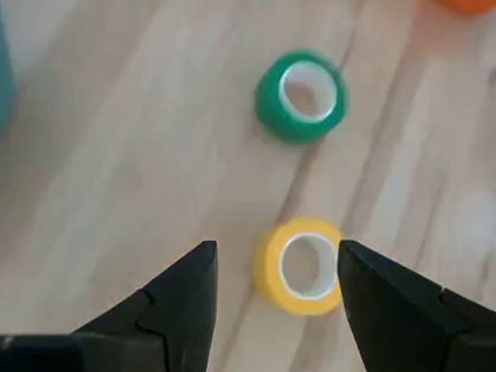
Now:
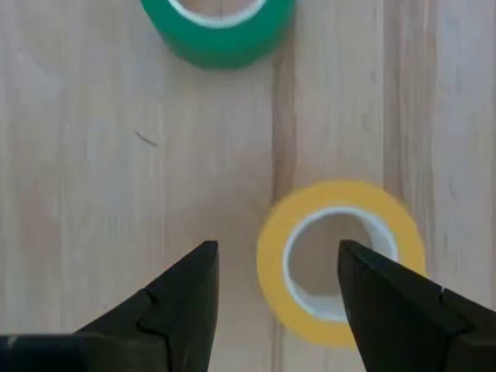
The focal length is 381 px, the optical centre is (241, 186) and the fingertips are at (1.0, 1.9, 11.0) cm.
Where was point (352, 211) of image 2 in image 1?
[319, 236]
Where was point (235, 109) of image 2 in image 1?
[275, 166]
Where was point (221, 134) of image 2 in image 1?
[263, 174]
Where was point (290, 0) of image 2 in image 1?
[332, 125]
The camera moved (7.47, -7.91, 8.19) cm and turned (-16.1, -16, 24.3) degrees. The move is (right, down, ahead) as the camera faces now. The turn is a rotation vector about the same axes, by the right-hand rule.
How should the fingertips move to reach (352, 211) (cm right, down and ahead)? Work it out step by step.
Same point in image 1: (319, 236)
Lens distortion: small
With the camera's turn undone = (319, 236) rotated by (16.1, 16, -24.3) degrees = (432, 64)
Shift in y = 64 - 211 = -147 px
Pixels from centre = 64 - 186 = -122 px
Depth = (focal length * move down - pixels from centre * move ahead) / shift = (381 * (-7.91) - (-122) * 8.19) / (-147) = (-3013.71 - (-999.18)) / (-147) = -2014.53 / (-147) = 13.7 cm
Right of the camera = (x - centre x) * depth / focal length = (352 - 241) * 13.7 / 381 = 4.0 cm
Down from the camera = (y - centre y) * depth / focal length = (211 - 186) * 13.7 / 381 = 0.9 cm
From the fingertips = (right, down, depth) - fingertips = (4.0, 0.9, 13.7) - (1.0, 1.9, 11.0) = (3.0, -1.0, 2.7) cm
Between the fingers? no
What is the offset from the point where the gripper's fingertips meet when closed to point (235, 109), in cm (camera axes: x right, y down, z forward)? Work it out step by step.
Same point in image 1: (275, 166)
Lens distortion: small
With the camera's turn undone = (275, 166) rotated by (16.1, 16, -24.3) degrees = (353, 13)
Shift in x = 353 - 235 = 118 px
Pixels from centre = 353 - 241 = 112 px
Depth = (focal length * move right - pixels from centre * move ahead) / shift = (381 * 7.47 - 112 * 8.19) / 118 = (2846.07 - 917.28) / 118 = 1928.79 / 118 = 16.3 cm
Right of the camera = (x - centre x) * depth / focal length = (235 - 241) * 16.3 / 381 = -0.3 cm
Down from the camera = (y - centre y) * depth / focal length = (109 - 186) * 16.3 / 381 = -3.3 cm
From the fingertips = (right, down, depth) - fingertips = (-0.3, -3.3, 16.3) - (1.0, 1.9, 11.0) = (-1.3, -5.2, 5.3) cm
Between the fingers? no
